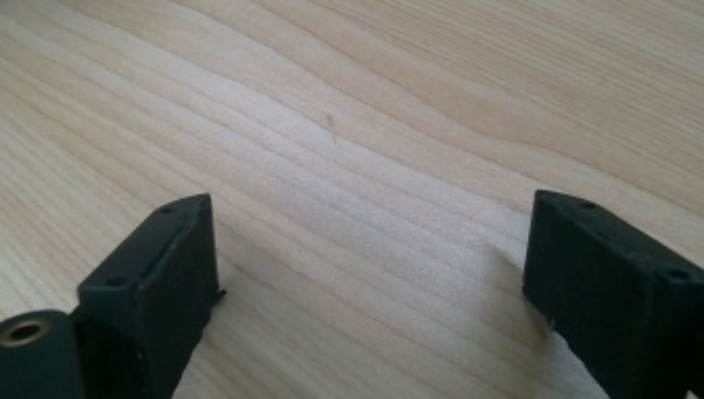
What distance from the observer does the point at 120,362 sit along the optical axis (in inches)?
2.40

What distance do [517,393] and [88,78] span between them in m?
0.14

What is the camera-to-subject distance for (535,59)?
0.14m

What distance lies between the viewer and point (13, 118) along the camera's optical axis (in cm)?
12.5

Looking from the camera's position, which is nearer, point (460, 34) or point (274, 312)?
point (274, 312)

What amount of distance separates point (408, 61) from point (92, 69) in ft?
0.32

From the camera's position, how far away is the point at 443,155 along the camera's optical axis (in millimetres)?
124

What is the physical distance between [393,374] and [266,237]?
43mm

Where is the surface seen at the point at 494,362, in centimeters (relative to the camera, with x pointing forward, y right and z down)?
(10.0, 3.1, 3.5)

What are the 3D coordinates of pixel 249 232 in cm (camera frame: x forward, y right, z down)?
(11.1, -2.5, 0.8)

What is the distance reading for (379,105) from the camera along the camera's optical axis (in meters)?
0.13

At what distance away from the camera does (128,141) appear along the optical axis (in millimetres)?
122

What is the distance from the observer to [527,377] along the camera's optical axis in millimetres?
99

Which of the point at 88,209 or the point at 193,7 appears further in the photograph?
the point at 193,7

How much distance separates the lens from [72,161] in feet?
0.39

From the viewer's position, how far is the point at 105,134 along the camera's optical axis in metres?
0.12

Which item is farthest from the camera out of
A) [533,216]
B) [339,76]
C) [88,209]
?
[339,76]

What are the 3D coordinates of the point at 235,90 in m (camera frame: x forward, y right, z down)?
(0.132, -0.035, -0.032)

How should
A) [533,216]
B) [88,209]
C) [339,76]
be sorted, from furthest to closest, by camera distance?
1. [339,76]
2. [88,209]
3. [533,216]

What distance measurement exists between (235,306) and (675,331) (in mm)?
81

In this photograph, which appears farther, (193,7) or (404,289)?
(193,7)

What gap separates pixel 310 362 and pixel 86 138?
0.09 metres

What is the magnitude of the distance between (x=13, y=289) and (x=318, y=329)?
0.07 metres
